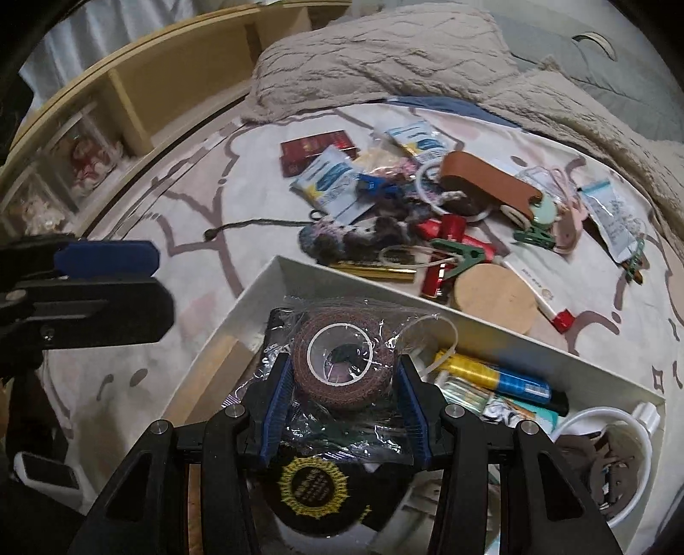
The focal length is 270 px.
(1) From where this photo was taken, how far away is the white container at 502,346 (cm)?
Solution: 12.4 centimetres
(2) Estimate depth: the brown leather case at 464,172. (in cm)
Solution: 20.8 centimetres
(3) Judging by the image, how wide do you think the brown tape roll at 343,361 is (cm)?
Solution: 4.1 centimetres
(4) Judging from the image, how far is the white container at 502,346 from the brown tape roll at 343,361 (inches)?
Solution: 3.5 inches
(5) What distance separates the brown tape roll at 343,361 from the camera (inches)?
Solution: 4.2 inches
